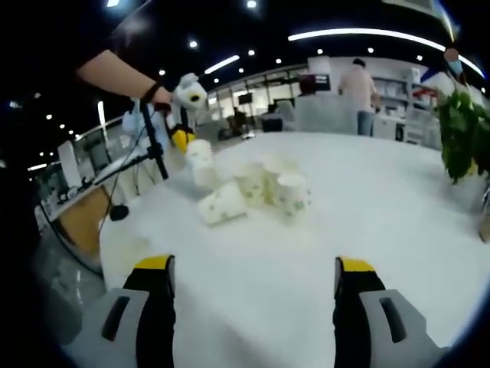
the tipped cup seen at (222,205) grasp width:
8.7cm
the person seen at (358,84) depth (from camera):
149.4cm
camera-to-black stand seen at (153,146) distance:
66.4cm
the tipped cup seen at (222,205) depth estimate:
30.0cm
